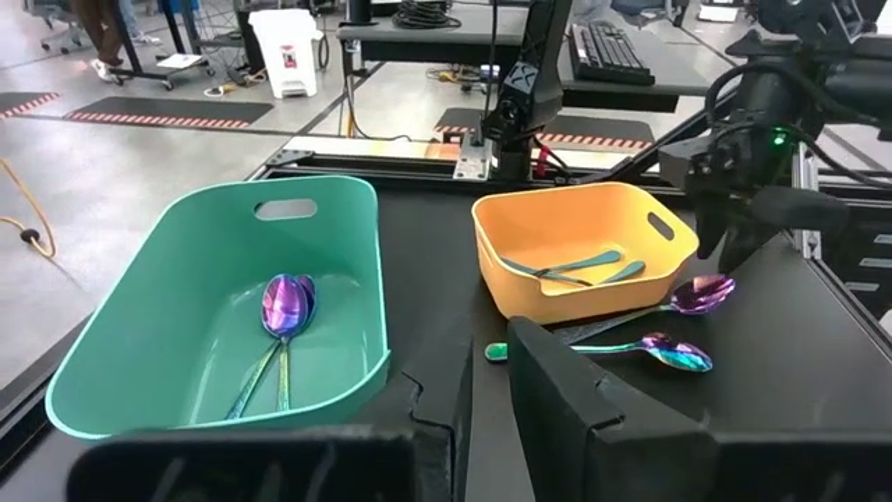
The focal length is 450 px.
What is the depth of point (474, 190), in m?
0.663
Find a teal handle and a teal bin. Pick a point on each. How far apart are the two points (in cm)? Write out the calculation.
Teal handle: at (261, 370), depth: about 39.1 cm
Teal bin: at (172, 343), depth: about 36.0 cm
Difference in the image plane: about 6.6 cm
Depth difference = 39.1 - 36.0 = 3.1 cm
Distance = sqrt(difference in the image plane^2 + depth difference^2) = sqrt(6.6^2 + 3.1^2) = 7.3 cm
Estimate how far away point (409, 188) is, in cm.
67.0
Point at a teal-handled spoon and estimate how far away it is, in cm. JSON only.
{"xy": [673, 353], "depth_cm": 39.6}
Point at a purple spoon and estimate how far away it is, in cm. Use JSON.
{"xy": [704, 292], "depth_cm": 44.0}
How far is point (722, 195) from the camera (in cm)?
43.4
